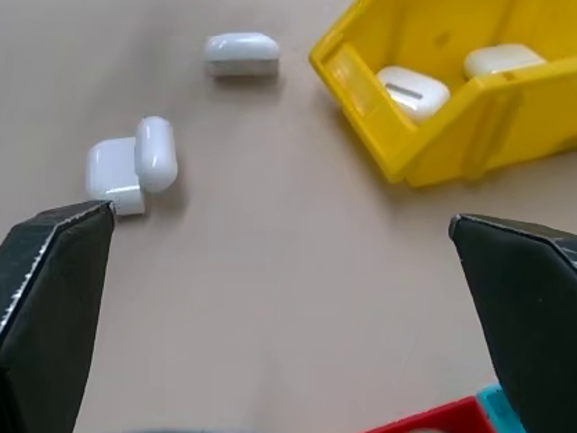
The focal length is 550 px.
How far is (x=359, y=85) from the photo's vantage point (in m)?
0.305

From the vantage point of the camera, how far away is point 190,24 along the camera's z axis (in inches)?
16.26

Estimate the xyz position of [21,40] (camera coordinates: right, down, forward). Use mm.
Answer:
(-201, -133, 392)

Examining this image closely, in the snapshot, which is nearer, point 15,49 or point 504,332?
point 504,332

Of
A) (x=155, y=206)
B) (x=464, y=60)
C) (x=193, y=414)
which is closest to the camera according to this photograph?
(x=193, y=414)

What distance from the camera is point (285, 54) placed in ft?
1.277

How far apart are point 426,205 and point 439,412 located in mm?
128

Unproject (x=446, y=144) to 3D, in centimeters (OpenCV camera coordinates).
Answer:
(8.0, -3.7, 28.2)

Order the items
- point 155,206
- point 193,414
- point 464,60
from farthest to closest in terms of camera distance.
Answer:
point 464,60 → point 155,206 → point 193,414

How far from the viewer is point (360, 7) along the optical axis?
32.4 cm

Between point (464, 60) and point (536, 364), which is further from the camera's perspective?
point (464, 60)

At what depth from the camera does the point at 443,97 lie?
329mm

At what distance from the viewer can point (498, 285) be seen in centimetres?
8.9

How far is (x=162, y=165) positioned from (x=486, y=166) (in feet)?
0.582

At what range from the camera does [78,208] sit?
3.56 inches

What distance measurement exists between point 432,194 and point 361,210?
41mm

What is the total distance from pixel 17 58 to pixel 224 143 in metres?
0.180

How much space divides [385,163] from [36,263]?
235 millimetres

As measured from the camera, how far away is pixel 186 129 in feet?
1.084

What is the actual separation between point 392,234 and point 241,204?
0.080m

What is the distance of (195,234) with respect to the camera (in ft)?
0.908

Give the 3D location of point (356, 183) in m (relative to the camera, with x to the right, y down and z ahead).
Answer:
(0.037, -0.019, 0.307)
